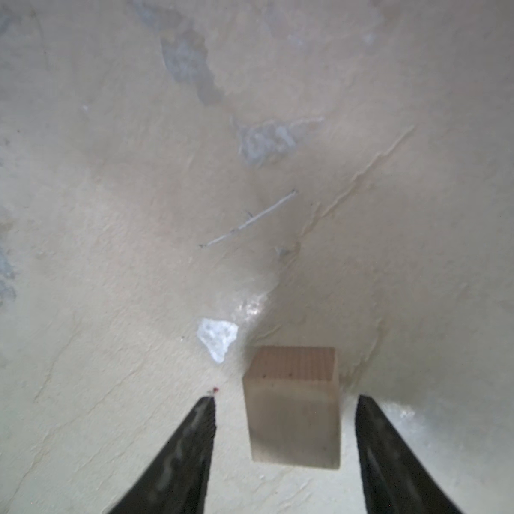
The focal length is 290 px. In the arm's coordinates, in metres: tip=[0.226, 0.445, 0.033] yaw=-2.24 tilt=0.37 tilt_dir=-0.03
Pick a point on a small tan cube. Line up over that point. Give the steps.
Small tan cube: at (291, 407)
Going straight down, the gripper lands at: (283, 418)
Gap right in the picture ≈ 0.002 m
Gap up in the picture ≈ 0.004 m
Picture right, in the arm's axes = (cos(yaw), sin(yaw)) = (cos(-2.24), sin(-2.24)) = (-0.620, -0.784)
Picture up, in the arm's axes = (-sin(yaw), cos(yaw)) = (0.784, -0.620)
Move = gap right × picture right + gap up × picture up = 0.002 × (-0.620, -0.784) + 0.004 × (0.784, -0.620) = (0.002, -0.004) m
Target = tip + move = (0.226, 0.445) + (0.002, -0.004) = (0.228, 0.441) m
Length of the move = √(0.002² + (-0.004)²) = 0.004 m
Lined up already (within 0.02 m)? 0.004 < 0.02, so yes
